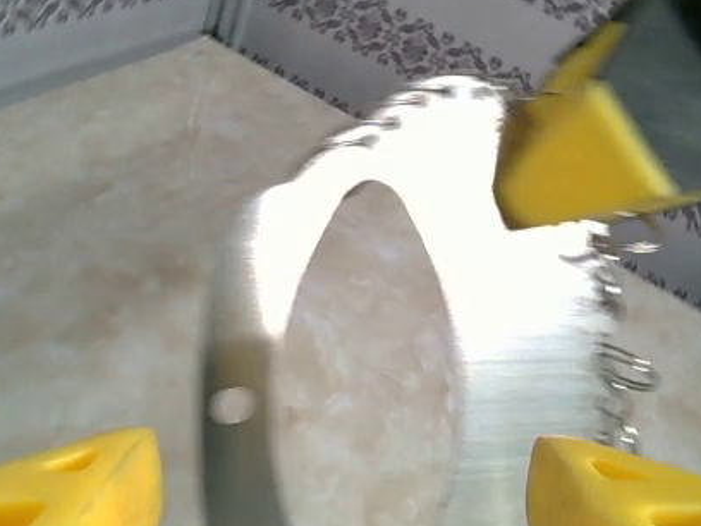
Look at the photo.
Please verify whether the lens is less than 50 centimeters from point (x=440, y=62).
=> No.
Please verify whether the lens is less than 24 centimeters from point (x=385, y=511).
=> No.
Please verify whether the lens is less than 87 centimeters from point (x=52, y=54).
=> Yes.
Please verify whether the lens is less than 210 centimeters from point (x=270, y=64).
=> Yes.
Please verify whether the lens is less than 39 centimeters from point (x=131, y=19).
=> No.
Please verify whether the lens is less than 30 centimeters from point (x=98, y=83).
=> No.
